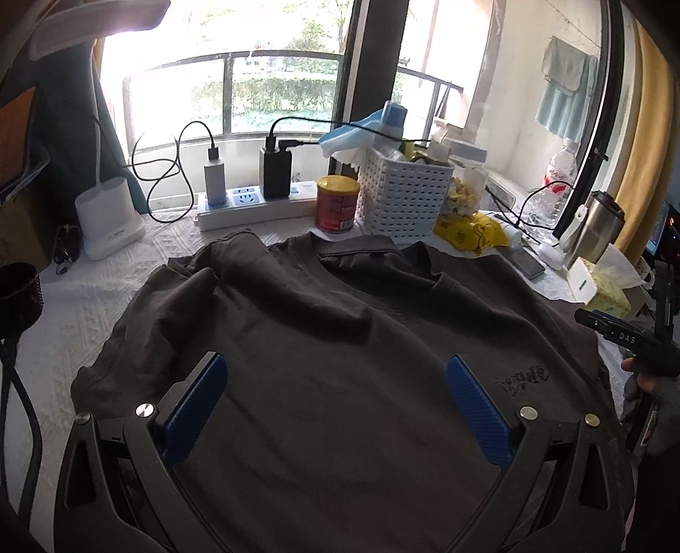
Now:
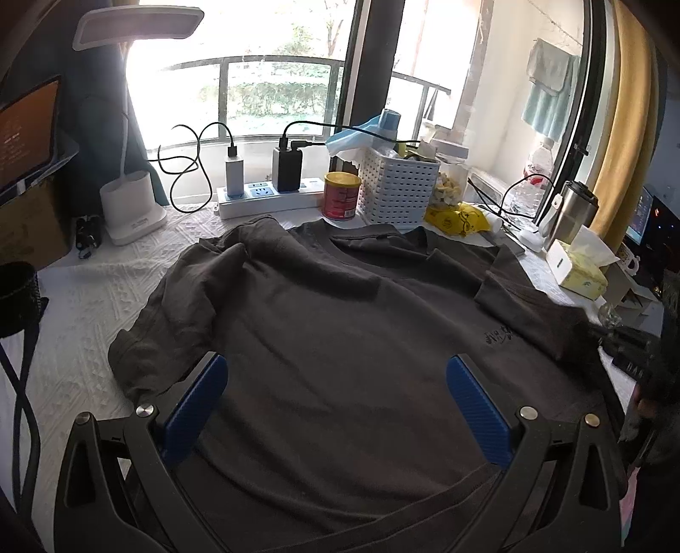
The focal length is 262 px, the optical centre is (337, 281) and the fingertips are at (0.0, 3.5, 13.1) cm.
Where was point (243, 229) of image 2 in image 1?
[216, 247]
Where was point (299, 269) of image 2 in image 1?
[276, 299]
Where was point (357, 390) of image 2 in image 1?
[332, 456]
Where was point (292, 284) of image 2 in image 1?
[266, 318]
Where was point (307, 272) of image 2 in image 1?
[284, 304]
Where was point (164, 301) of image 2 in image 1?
[127, 333]
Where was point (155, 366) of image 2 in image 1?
[114, 410]
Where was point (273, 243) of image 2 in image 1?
[247, 265]
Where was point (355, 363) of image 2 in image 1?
[332, 423]
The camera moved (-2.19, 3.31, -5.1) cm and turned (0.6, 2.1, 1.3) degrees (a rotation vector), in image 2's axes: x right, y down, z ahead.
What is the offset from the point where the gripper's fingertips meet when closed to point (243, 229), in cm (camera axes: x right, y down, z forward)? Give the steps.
Match in image 1: (216, 247)
Lens distortion: too large to triangulate
Estimated depth ≈ 29.5 cm
Right of the camera ≈ -11.3 cm
Down from the camera ≈ -6.2 cm
From the fingertips = (right, down, depth) − fingertips = (-11.3, -6.2, 29.5) − (0.0, 3.5, 13.1) = (-11.3, -9.7, 16.4) cm
Between the fingers? no
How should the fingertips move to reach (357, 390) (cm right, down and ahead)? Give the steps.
Match in image 1: (332, 456)
Lens distortion: too large to triangulate
Estimated depth ≈ 19.4 cm
Right of the camera ≈ 1.6 cm
Down from the camera ≈ 8.6 cm
From the fingertips = (right, down, depth) − fingertips = (1.6, 8.6, 19.4) − (0.0, 3.5, 13.1) = (1.6, 5.1, 6.3) cm
Between the fingers? no
